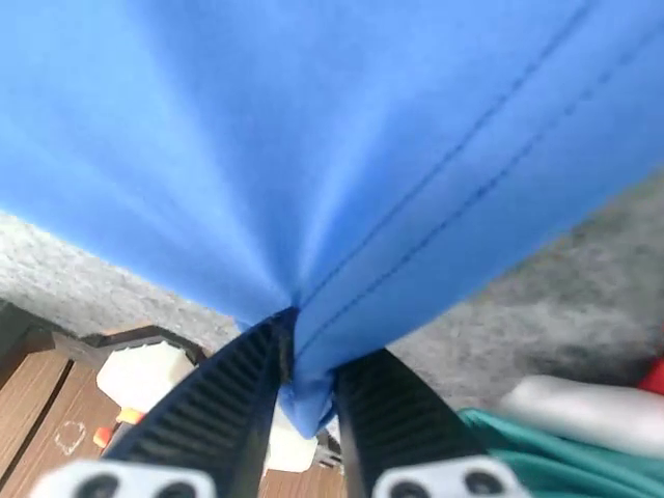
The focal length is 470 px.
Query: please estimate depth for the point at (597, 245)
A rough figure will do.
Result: Maybe 9 cm.
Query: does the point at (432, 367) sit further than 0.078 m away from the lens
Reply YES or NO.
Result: YES
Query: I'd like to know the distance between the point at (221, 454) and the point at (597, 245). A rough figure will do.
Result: The distance is about 8 cm.
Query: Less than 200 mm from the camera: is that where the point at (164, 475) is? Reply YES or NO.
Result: YES
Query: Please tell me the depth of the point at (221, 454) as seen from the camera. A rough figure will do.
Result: The camera is 8 cm from the point at (221, 454).
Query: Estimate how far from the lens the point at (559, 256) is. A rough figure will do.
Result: It's about 10 cm away.
